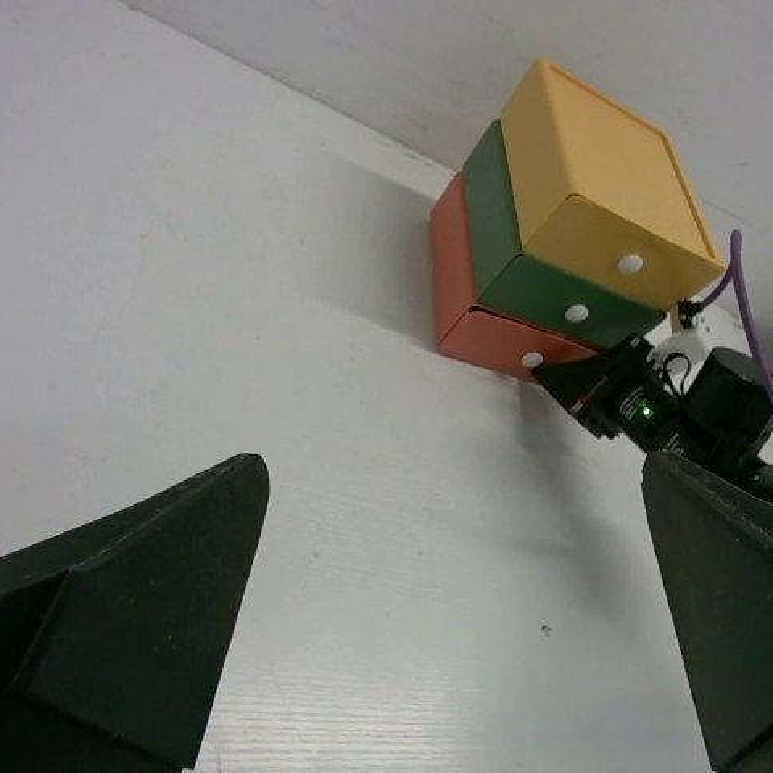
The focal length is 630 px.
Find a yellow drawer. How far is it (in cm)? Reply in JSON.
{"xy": [599, 186], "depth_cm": 51.0}
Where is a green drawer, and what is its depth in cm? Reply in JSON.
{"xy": [525, 289], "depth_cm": 56.1}
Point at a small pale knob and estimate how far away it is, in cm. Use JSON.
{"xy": [628, 264], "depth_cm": 54.0}
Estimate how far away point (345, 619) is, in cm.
43.5
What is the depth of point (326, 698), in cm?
40.1
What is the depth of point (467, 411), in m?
0.606
